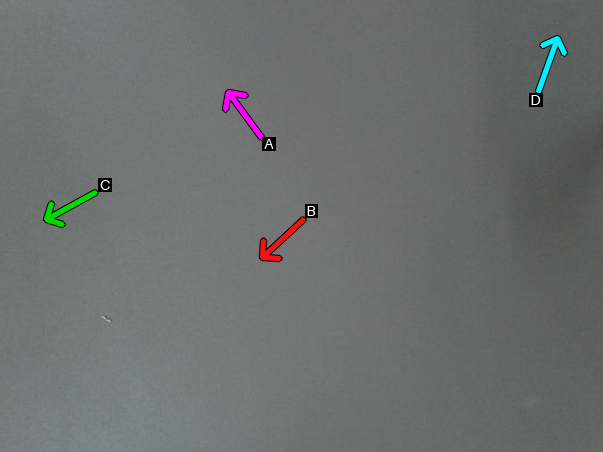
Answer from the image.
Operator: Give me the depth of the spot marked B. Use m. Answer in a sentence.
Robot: The camera is 0.359 m from the spot marked B.
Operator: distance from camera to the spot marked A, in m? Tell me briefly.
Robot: Approximately 0.355 m.
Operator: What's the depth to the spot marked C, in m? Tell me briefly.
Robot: Approximately 0.364 m.
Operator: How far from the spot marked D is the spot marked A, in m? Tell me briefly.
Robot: About 0.223 m, straight-line.
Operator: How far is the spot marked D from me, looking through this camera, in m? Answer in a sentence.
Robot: The camera is 0.347 m from the spot marked D.
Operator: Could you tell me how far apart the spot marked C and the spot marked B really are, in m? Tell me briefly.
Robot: 0.151 m
